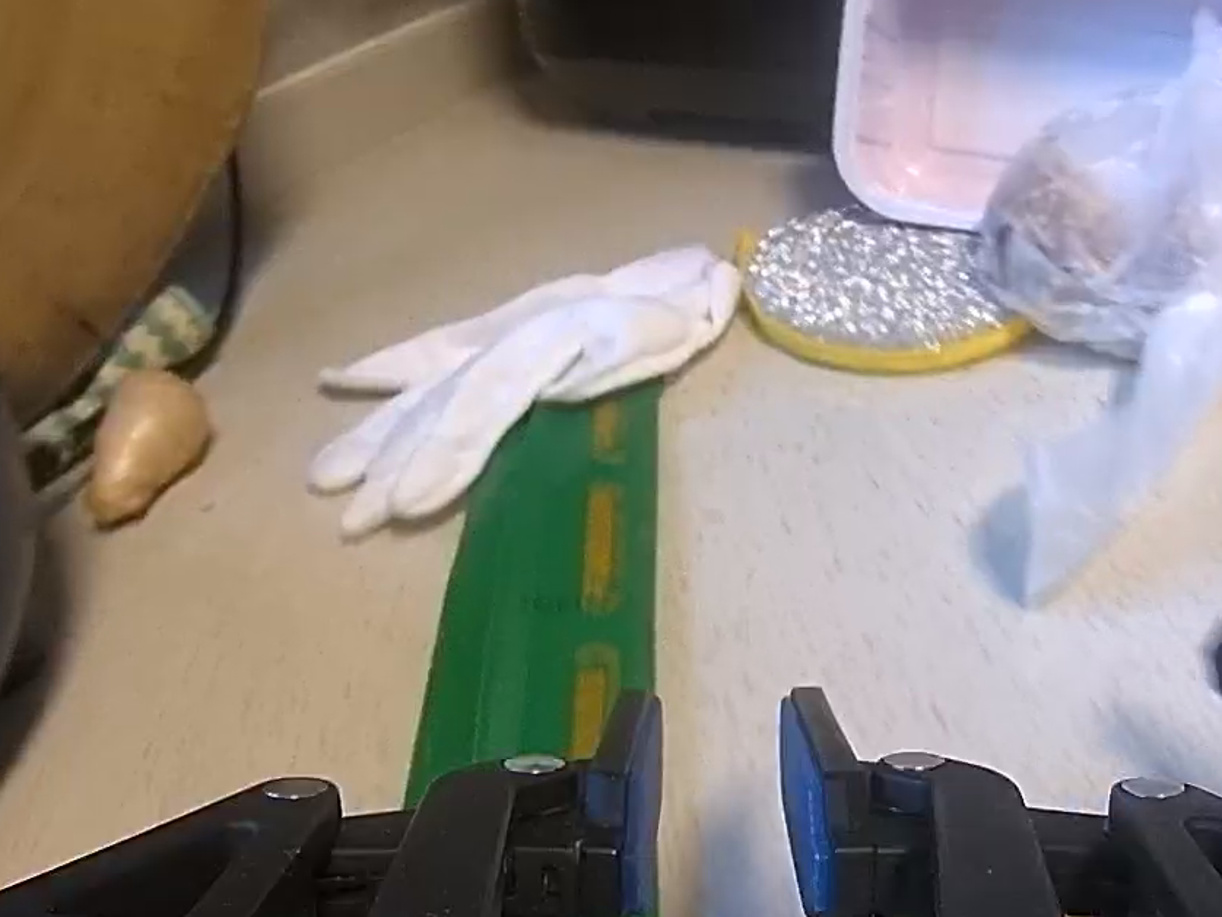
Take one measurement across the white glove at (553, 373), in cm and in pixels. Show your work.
True size ≈ 15.5 cm
Endpoints: (308, 471), (739, 300)
Size in pixels = √((739 − 308)² + (471 − 300)²) = 464 px
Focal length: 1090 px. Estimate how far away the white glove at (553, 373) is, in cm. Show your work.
Depth = focal length × true size / size in pixels = 1090 × 15.5 / 464 = 36.4 cm
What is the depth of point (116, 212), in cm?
37.2
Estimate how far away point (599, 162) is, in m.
0.532
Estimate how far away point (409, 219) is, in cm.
50.7
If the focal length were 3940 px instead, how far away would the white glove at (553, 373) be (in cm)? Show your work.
Depth = focal length × true size / size in pixels = 3940 × 15.5 / 464 = 131.6 cm
